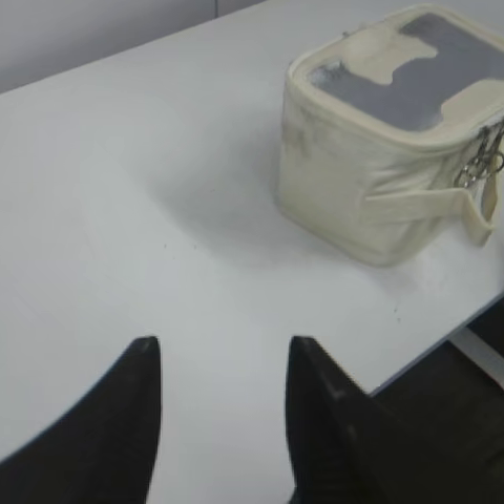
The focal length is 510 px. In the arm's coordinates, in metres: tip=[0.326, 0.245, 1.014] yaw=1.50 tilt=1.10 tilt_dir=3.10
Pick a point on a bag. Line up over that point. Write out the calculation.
Bag: pixel (381, 158)
Going straight down, the gripper lands: below the image
Error right in the image ≈ 0.109 m
Error up in the image ≈ 0.229 m
Image right, in the arm's axes = (cos(yaw), sin(yaw)) = (cos(1.50), sin(1.50)) = (0.071, 0.997)
Image up, in the arm's axes = (-sin(yaw), cos(yaw)) = (-0.997, 0.071)
Move = error right · image right + error up · image up = 0.109 · (0.071, 0.997) + 0.229 · (-0.997, 0.071) = (-0.221, 0.125) m
Goal = tip + move = (0.326, 0.245) + (-0.221, 0.125) = (0.105, 0.370) m
Distance to move = √((-0.221)² + 0.125²) = 0.254 m
Lined up before moving (within 0.02 m)? 0.254 ≥ 0.02, so no
